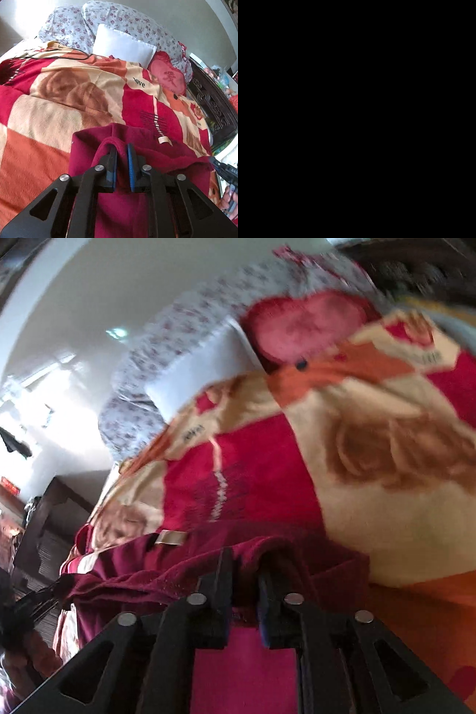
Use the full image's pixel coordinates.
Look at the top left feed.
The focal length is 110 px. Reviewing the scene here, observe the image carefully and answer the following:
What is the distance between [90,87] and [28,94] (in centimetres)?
15.5

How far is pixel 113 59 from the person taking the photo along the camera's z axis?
41.2 centimetres

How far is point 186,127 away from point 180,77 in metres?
0.52

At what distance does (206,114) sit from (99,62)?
1.21 m

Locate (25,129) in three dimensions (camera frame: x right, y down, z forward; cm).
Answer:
(-15.4, 1.6, 13.7)

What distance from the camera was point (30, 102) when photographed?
15.5 cm

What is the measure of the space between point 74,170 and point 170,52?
95.6 cm

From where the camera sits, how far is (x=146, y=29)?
574mm

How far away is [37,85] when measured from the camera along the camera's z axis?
7.66 inches

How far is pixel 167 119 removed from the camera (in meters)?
0.39

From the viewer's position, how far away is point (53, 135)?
0.16m

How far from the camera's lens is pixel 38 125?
14.9 cm

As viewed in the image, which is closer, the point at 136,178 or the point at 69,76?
the point at 136,178

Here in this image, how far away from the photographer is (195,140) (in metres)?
0.44

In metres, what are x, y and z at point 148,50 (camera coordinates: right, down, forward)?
(0.186, -0.439, 0.612)

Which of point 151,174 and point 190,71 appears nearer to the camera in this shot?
point 151,174

